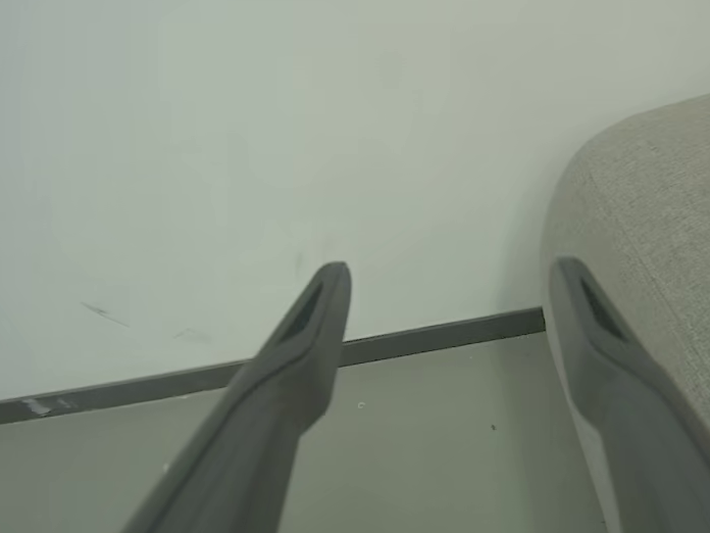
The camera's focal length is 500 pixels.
Depth-wise, of the point at (x=671, y=44) and the point at (x=362, y=407), the nearer is the point at (x=671, y=44).
The distance from the point at (x=69, y=512) to the point at (x=414, y=175) is 23 inches.
From the viewpoint of this photo, the point at (x=69, y=512) is 26 inches away.
From the camera's viewpoint, the closer of the point at (x=42, y=162) and the point at (x=623, y=92) is the point at (x=623, y=92).
The estimated depth of the point at (x=432, y=253) from the camera is 21 inches.
In this image, the depth of the point at (x=414, y=175) is roughly 19 inches.
